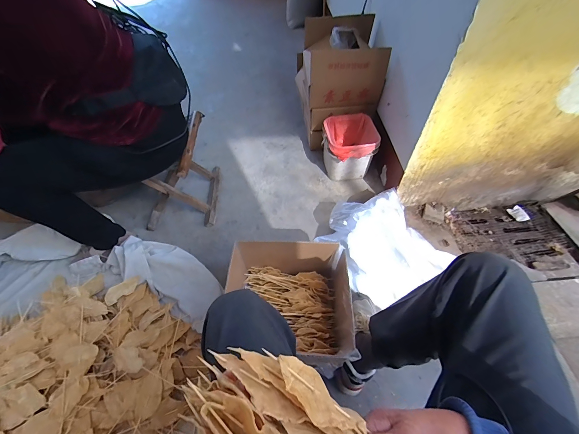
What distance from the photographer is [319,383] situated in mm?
271

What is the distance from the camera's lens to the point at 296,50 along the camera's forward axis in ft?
6.26

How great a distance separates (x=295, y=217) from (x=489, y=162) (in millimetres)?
709

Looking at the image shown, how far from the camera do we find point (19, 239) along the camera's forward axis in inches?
36.86

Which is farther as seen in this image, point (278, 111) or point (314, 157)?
point (278, 111)

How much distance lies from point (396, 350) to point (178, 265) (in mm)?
710

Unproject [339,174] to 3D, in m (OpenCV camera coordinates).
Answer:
(0.217, -0.181, 1.129)

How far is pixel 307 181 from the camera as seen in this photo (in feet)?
3.92

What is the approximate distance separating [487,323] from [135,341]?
0.81 meters

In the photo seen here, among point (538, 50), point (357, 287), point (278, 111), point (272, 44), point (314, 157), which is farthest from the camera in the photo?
point (272, 44)

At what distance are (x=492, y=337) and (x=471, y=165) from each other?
0.73 metres

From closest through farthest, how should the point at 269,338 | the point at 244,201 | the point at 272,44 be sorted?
the point at 269,338 → the point at 244,201 → the point at 272,44

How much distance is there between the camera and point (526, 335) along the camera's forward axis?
368 mm

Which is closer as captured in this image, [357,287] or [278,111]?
[357,287]

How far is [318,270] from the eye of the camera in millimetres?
848

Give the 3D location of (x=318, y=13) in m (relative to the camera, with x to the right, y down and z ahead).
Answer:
(0.252, -1.779, 2.295)

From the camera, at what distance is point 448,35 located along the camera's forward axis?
2.203 feet

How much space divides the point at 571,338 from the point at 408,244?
1.692ft

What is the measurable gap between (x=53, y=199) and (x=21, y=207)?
70 millimetres

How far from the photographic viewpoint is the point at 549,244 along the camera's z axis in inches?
38.19

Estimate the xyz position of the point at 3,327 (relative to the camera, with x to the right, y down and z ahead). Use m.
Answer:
(-0.873, 0.336, 0.803)

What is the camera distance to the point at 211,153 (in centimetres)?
131.5
